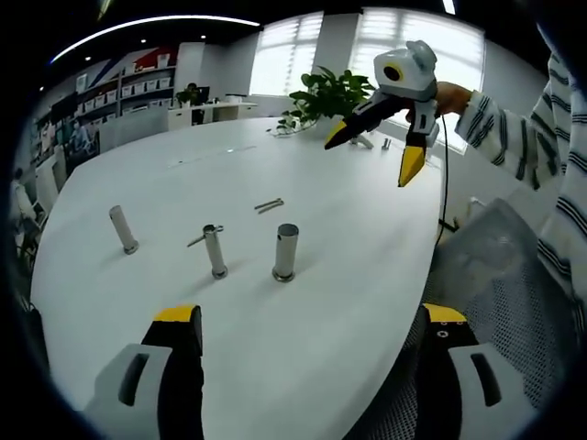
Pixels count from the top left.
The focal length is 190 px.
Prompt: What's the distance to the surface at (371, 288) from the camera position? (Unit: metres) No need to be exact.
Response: Around 0.22 metres.

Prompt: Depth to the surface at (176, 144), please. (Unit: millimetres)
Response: Around 555 millimetres.

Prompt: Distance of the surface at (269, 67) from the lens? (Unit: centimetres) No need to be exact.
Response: Around 277 centimetres.

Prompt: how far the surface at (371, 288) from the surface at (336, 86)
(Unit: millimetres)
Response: Around 870 millimetres.

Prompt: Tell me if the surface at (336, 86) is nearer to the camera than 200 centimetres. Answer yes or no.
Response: Yes.

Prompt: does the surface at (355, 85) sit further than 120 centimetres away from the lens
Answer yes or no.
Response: No.

